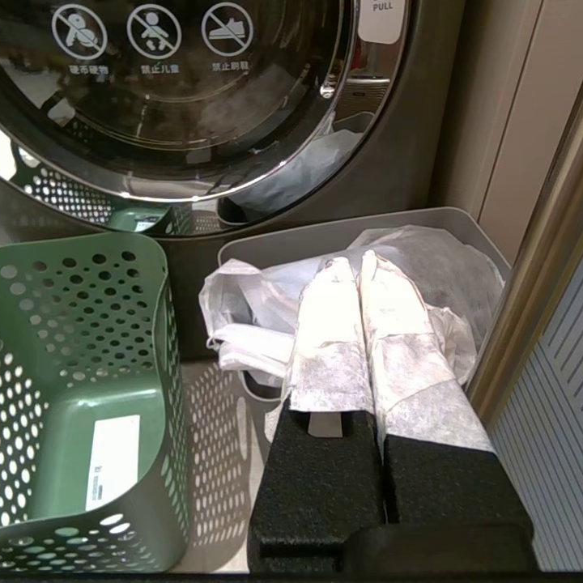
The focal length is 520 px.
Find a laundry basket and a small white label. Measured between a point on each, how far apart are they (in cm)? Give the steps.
Laundry basket: pixel (40, 423), depth ≈ 79.5 cm
Small white label: pixel (115, 431), depth ≈ 82.2 cm
Difference in the image plane ≈ 10.8 cm
Depth difference = 82.2 - 79.5 = 2.7 cm
Straight-line distance = √(difference in the image plane² + depth difference²) = √(10.8² + 2.7²) = 11.1 cm
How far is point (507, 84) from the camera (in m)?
0.60
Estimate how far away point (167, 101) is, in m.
0.58
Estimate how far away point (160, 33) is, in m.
0.53
